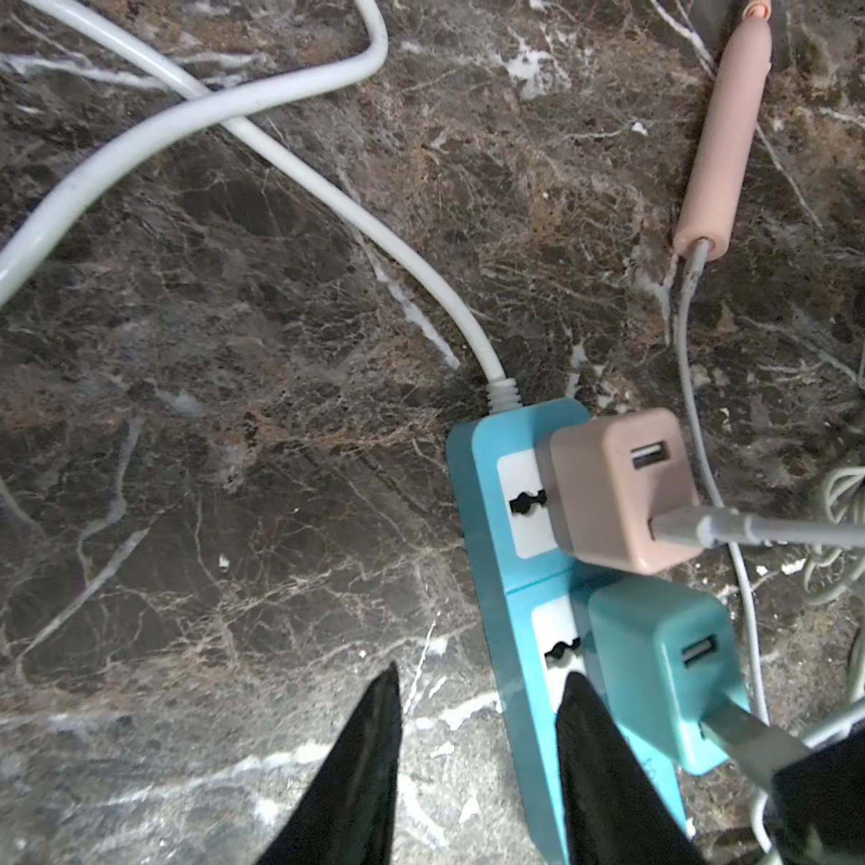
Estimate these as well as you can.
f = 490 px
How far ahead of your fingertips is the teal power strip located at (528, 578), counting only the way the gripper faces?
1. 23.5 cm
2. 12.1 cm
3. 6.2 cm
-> 3
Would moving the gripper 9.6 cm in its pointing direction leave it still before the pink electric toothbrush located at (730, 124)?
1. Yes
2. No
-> 1
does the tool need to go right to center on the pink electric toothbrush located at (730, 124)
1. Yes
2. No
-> 1
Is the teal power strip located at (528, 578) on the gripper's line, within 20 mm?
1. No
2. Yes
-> 1
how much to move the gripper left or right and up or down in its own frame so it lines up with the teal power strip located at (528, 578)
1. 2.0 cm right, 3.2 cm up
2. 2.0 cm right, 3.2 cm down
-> 2
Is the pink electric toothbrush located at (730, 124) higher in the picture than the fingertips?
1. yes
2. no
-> 1
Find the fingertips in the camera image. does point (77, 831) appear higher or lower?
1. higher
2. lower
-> 2
